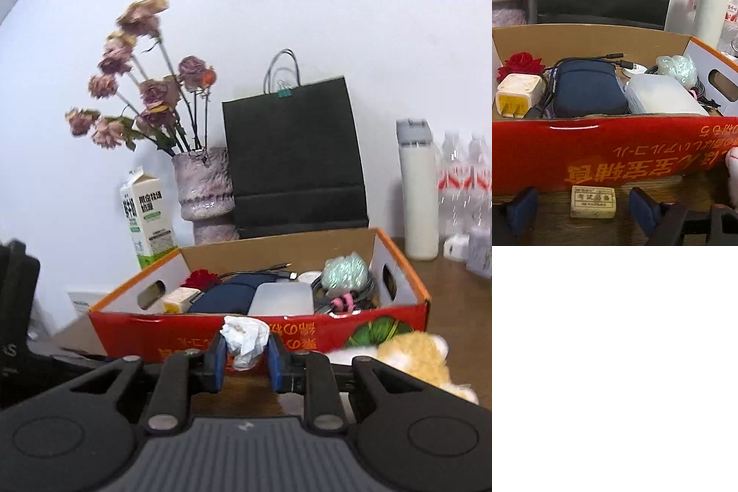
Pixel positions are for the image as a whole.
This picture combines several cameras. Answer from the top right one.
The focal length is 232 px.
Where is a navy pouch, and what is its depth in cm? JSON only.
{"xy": [586, 91], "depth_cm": 21.6}
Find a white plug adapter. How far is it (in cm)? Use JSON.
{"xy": [518, 95], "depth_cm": 21.6}
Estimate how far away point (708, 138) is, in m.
0.155
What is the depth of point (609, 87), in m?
0.227
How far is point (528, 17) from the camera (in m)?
0.434
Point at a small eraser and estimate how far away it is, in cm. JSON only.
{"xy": [593, 202], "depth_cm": 15.4}
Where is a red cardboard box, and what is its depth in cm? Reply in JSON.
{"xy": [530, 150], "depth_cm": 13.3}
